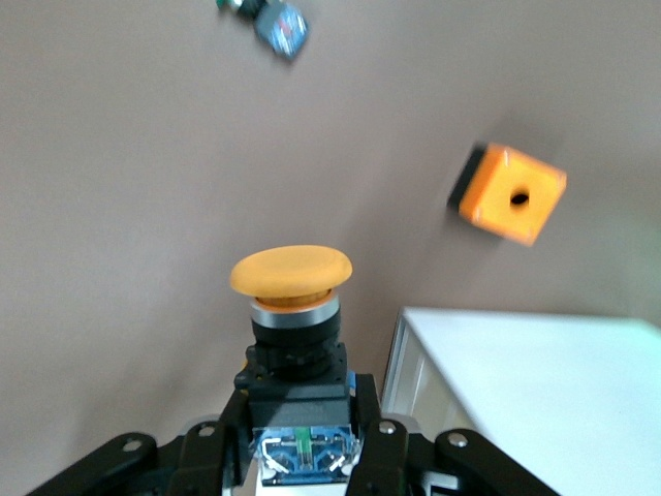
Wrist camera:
How far into the scene is the spot at pixel column 493, row 370, counting from the camera? (Unit: centimeters) Answer: 38.0
Compute the norm of the vector from the spot at pixel column 403, row 51 to the spot at pixel column 579, row 216. (Unit: centimeters) Answer: 29.9
distance camera the spot at pixel column 264, row 153
(Unit: centimeters) Answer: 40.8
Is it the spot at pixel column 579, row 216 or the spot at pixel column 403, row 51 that's farther from the camera? Answer: spot at pixel column 579, row 216
Check: the spot at pixel column 85, row 64 nearer than 30 cm to camera? Reply YES or NO. Answer: NO.
Compute the depth of the spot at pixel column 505, row 159 in camera coordinates. (Unit: centimeters) Answer: 38.4
